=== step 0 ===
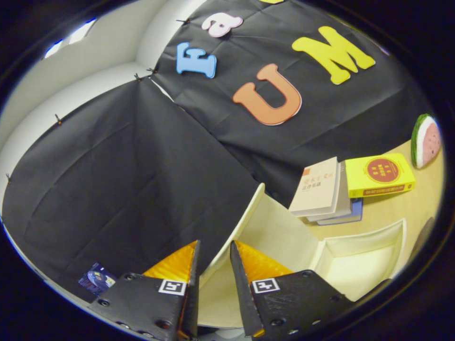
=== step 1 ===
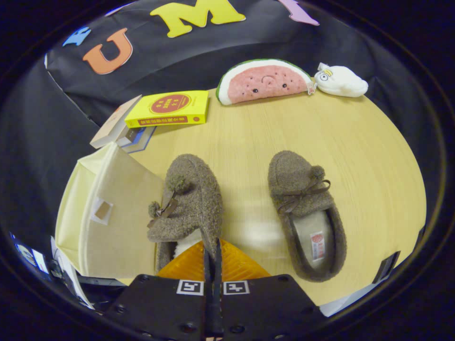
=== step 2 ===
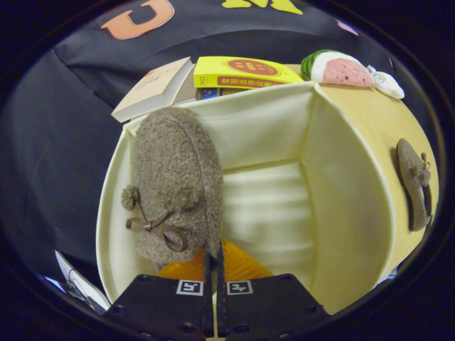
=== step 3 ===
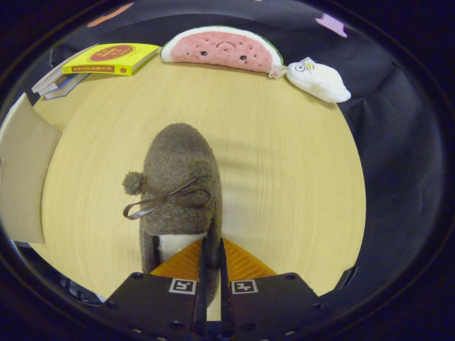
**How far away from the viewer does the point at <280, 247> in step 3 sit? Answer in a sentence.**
The z-distance from the camera to the point at <280, 247> in step 3 is 0.190 meters.

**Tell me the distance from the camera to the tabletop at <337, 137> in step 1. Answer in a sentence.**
The tabletop at <337, 137> in step 1 sits 0.285 meters from the camera.

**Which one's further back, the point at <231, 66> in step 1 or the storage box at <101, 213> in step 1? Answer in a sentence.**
Given the point at <231, 66> in step 1 and the storage box at <101, 213> in step 1, the farther one from the lens is the point at <231, 66> in step 1.

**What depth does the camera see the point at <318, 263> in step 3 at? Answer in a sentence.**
The range from the camera to the point at <318, 263> in step 3 is 0.192 meters.

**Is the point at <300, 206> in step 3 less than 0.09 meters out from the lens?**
No

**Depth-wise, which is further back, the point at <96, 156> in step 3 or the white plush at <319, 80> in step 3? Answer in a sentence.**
Between the point at <96, 156> in step 3 and the white plush at <319, 80> in step 3, the object deeper in the scene is the white plush at <319, 80> in step 3.

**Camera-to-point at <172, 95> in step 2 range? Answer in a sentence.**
The range from the camera to the point at <172, 95> in step 2 is 0.253 meters.

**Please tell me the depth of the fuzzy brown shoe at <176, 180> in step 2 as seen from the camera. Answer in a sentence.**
The fuzzy brown shoe at <176, 180> in step 2 has a depth from the camera of 0.109 meters.

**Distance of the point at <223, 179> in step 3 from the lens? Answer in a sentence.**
The range from the camera to the point at <223, 179> in step 3 is 0.207 meters.

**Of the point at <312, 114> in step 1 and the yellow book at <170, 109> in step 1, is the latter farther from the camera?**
Yes

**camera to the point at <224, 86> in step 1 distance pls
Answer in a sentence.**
The point at <224, 86> in step 1 is at a depth of 0.386 meters.

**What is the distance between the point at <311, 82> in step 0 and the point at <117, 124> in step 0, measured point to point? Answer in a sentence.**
Measured in 3D, the distance from the point at <311, 82> in step 0 to the point at <117, 124> in step 0 is 1.104 meters.

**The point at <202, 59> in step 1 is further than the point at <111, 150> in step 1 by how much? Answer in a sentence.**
The point at <202, 59> in step 1 is more remote from the camera than the point at <111, 150> in step 1 by 0.295 meters.

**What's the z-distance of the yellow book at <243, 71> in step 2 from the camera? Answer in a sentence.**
The yellow book at <243, 71> in step 2 appears at a camera distance of 0.261 meters.

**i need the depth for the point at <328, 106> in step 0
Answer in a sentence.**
Along the camera's viewing axis, the point at <328, 106> in step 0 is 0.528 meters out.

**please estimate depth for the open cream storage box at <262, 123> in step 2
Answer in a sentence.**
Along the camera's viewing axis, the open cream storage box at <262, 123> in step 2 is 0.136 meters out.

